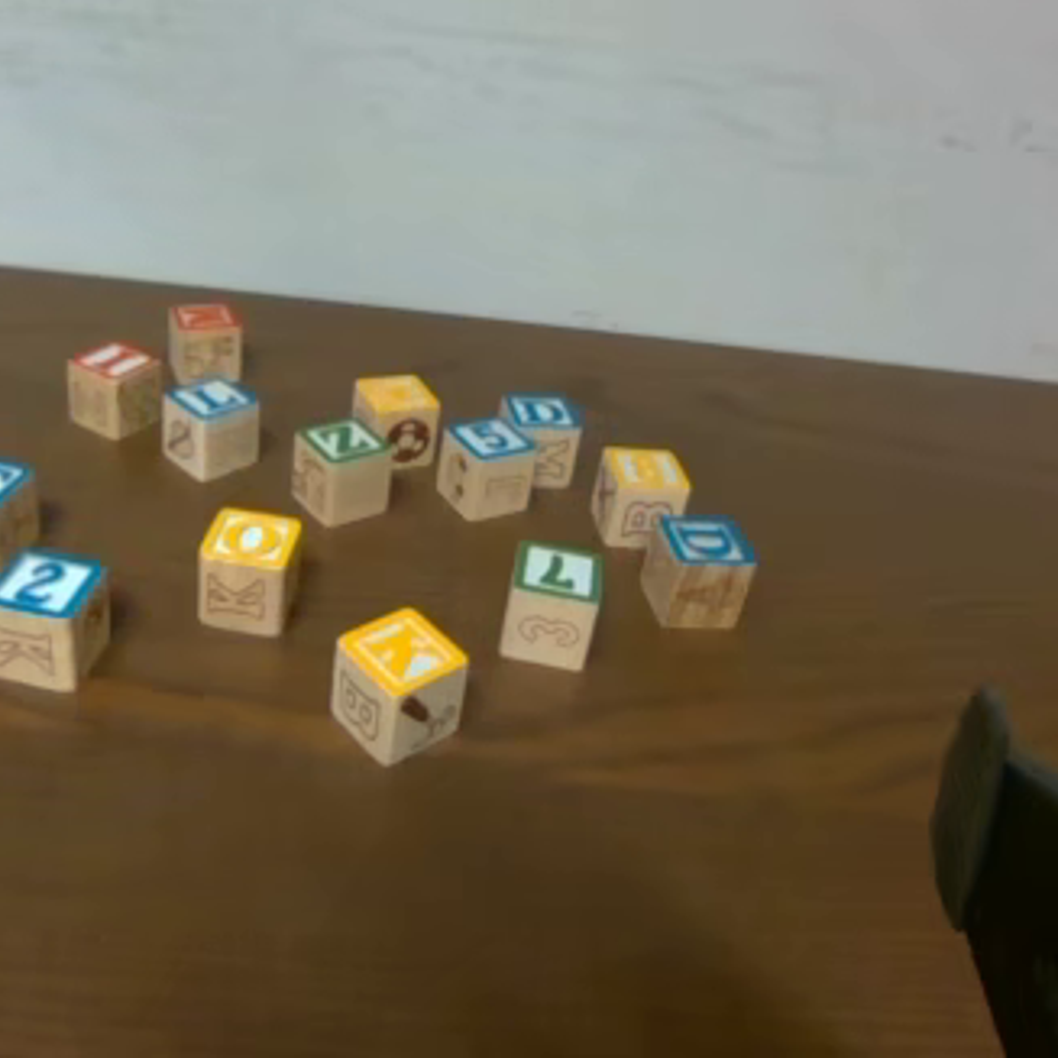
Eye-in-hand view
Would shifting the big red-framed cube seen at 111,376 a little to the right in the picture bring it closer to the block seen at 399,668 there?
yes

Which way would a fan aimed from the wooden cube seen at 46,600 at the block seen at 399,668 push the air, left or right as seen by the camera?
right

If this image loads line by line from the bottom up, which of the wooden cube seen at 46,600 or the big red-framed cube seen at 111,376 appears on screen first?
the wooden cube

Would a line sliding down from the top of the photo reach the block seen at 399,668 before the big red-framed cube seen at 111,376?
no

